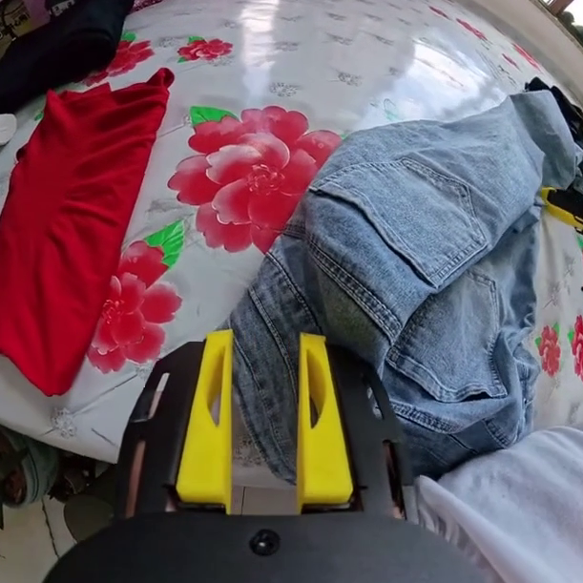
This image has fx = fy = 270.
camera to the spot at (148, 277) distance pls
About 21.3 cm
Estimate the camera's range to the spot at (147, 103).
About 21.7 cm
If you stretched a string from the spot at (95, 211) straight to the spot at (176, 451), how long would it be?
About 23.4 cm
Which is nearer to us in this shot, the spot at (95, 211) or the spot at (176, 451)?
The spot at (176, 451)
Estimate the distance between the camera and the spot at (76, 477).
About 57.2 cm
